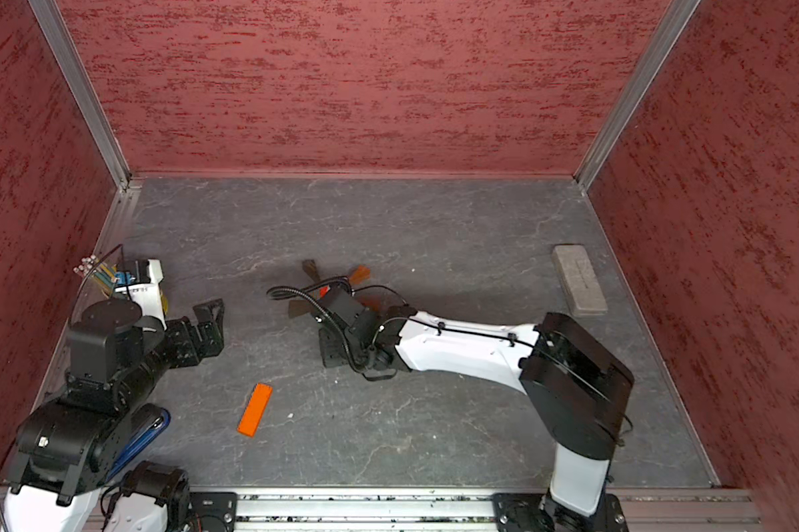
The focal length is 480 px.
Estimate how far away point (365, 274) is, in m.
1.027
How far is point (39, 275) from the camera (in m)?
0.922
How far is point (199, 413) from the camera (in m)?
0.861
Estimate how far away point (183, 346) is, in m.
0.594
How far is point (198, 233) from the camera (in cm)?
112.1
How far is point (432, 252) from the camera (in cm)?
108.7
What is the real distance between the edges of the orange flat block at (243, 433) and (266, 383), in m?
0.091
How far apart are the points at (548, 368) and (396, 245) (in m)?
0.639
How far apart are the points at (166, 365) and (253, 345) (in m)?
0.382
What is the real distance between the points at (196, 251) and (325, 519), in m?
0.597
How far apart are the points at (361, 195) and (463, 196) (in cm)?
25.2
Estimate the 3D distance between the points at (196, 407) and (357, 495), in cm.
31.7
